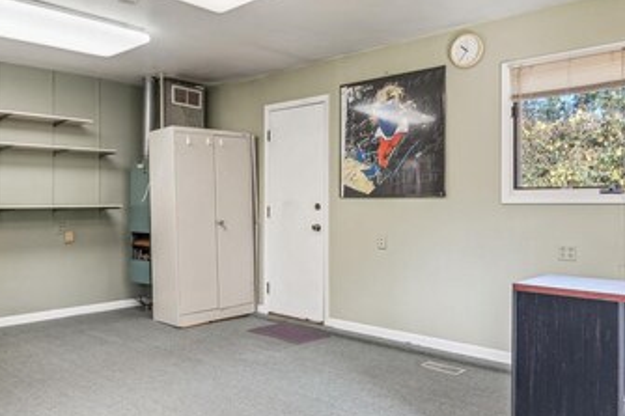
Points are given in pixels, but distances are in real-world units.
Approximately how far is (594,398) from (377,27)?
317 cm

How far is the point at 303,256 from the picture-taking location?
5.52 meters

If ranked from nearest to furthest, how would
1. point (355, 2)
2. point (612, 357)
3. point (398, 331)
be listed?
point (612, 357), point (355, 2), point (398, 331)

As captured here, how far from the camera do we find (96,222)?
592 centimetres

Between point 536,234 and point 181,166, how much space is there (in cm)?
322

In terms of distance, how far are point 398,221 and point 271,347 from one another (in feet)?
5.06

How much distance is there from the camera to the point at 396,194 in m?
4.82

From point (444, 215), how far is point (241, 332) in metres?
2.10

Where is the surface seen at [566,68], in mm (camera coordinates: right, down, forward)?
(1726, -951, 3982)

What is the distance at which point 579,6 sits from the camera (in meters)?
3.95

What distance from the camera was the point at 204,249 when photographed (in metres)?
5.44

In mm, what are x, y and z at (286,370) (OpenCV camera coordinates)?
(-200, 1179, 3875)

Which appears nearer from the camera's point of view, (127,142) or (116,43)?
(116,43)

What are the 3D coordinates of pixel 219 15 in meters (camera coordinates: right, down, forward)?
(-0.71, -1.41, 4.08)

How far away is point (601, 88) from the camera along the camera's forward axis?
12.5 feet

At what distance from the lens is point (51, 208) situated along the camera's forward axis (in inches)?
212

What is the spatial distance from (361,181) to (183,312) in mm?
2119

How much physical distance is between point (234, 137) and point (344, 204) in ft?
4.83

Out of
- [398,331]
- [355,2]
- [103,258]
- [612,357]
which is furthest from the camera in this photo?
[103,258]

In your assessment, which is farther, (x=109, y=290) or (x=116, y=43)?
(x=109, y=290)

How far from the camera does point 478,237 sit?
4341 millimetres

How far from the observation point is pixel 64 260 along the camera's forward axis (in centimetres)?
561

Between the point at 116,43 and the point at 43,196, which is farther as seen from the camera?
the point at 43,196
